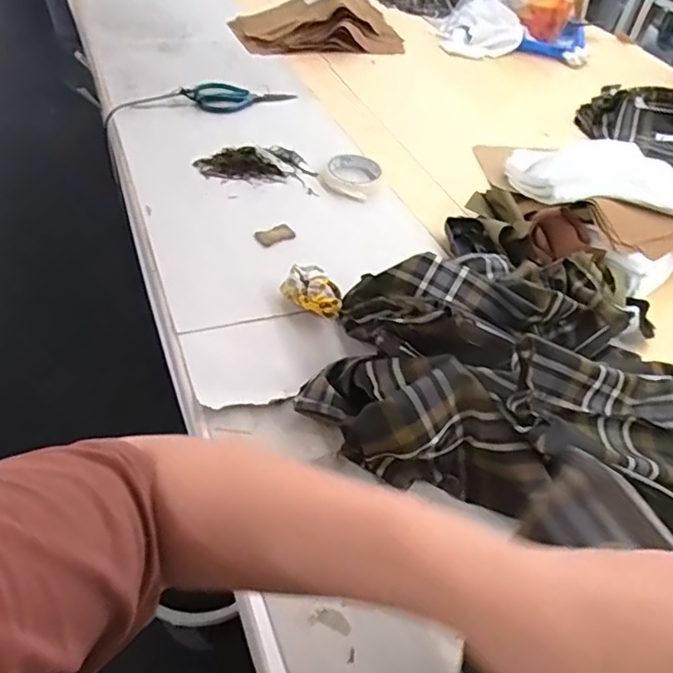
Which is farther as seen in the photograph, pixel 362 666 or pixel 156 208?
pixel 156 208

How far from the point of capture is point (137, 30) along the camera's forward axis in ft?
4.144

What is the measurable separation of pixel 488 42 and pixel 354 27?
322 millimetres

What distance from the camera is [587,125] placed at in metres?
1.085

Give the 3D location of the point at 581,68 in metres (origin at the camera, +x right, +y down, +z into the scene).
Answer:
(0.560, -0.613, 1.317)

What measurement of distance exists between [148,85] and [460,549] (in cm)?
123.0

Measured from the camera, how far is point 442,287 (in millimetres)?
552

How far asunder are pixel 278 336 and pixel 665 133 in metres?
0.843

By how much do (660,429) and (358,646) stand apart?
338 mm

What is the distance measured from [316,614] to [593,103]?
1054 mm

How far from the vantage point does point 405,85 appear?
1.170 metres

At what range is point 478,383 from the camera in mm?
483

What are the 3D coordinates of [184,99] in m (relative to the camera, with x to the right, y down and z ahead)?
(-0.267, -0.415, 1.008)

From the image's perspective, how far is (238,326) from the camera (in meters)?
0.622

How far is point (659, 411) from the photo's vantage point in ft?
1.761

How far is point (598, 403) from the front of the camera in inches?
20.99

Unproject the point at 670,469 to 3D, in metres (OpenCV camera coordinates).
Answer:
(0.289, 0.115, 0.500)

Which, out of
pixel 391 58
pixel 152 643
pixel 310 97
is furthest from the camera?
pixel 391 58

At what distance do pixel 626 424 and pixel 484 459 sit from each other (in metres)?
0.141

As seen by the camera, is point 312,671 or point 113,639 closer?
point 113,639

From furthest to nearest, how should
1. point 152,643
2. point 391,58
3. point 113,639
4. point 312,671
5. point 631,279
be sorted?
point 391,58, point 152,643, point 631,279, point 312,671, point 113,639

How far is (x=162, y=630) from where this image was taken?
37.19 inches

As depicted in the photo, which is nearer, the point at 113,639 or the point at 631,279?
the point at 113,639
